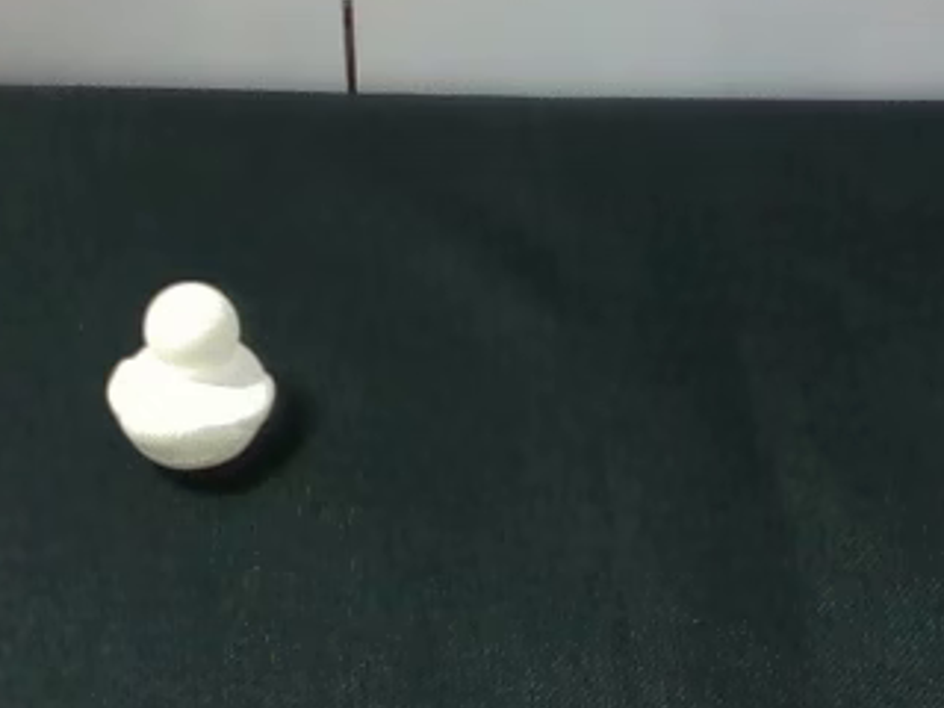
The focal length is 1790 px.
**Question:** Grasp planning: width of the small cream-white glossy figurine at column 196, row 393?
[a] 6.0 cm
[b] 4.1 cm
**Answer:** b

